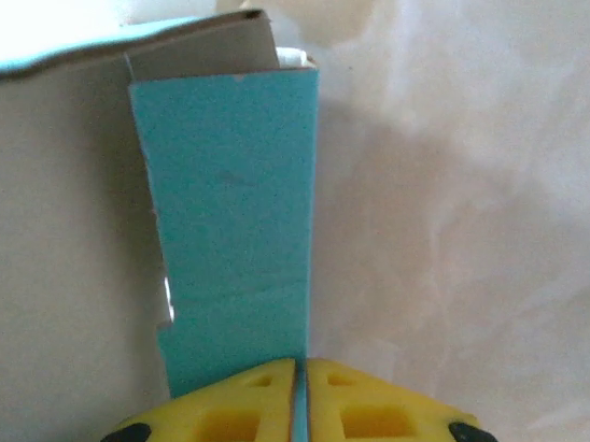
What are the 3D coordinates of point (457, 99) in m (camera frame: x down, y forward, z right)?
(-0.021, 0.072, 0.028)

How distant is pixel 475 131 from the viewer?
75mm

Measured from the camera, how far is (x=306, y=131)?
6.2 centimetres

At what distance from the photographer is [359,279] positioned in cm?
9.3

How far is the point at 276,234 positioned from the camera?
2.78 inches

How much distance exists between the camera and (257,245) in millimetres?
71

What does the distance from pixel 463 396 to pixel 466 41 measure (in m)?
0.095

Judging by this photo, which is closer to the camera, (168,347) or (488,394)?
(168,347)

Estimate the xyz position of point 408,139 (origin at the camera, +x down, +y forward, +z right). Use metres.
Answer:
(-0.015, 0.076, 0.020)

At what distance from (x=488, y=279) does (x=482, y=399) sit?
4.6 centimetres

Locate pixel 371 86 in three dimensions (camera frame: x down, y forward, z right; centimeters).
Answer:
(-2.2, 7.1, 1.3)

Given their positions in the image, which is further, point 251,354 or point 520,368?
point 520,368

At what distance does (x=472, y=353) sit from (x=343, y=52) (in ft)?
0.269

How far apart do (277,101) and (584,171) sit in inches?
2.45

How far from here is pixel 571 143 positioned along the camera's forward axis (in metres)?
0.077

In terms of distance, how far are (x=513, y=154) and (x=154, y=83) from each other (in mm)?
63

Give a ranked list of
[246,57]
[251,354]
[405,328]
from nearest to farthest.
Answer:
[246,57]
[251,354]
[405,328]

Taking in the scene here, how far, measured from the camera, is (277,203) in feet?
0.222

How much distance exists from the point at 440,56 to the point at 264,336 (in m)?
0.058

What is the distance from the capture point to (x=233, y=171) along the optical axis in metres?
0.064

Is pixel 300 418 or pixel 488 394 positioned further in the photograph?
pixel 488 394

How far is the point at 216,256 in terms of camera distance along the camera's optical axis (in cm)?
7.0

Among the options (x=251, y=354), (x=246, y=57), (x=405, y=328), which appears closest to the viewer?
(x=246, y=57)
